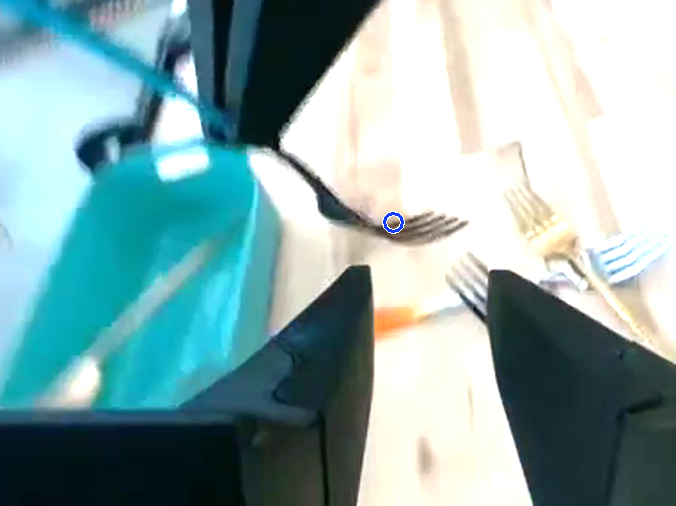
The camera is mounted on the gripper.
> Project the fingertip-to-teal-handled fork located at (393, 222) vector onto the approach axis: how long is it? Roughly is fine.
273 mm.
